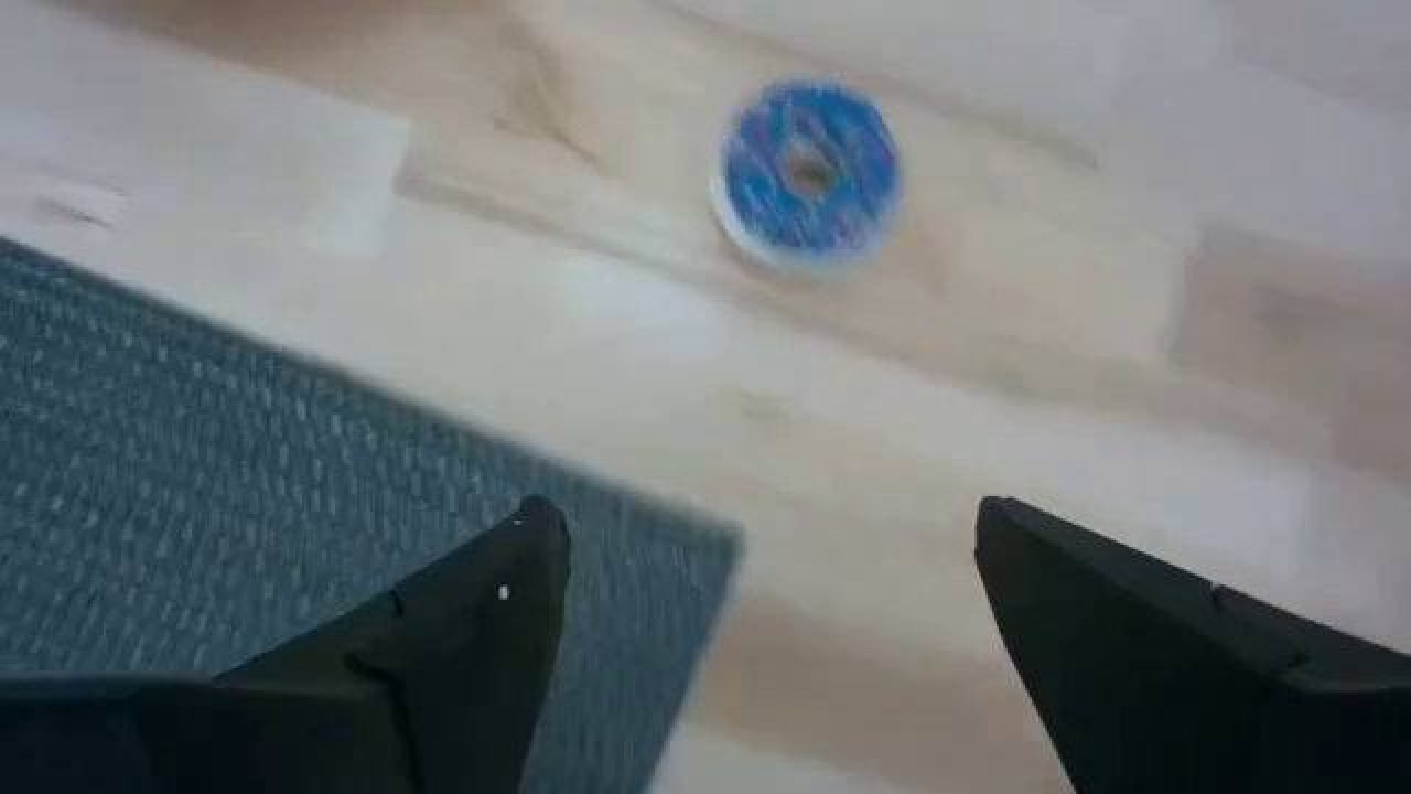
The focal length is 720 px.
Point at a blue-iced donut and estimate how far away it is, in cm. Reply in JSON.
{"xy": [805, 186], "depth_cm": 18.1}
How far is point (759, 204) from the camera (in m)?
0.181
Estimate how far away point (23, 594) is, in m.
0.190
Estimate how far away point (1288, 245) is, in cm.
19.5
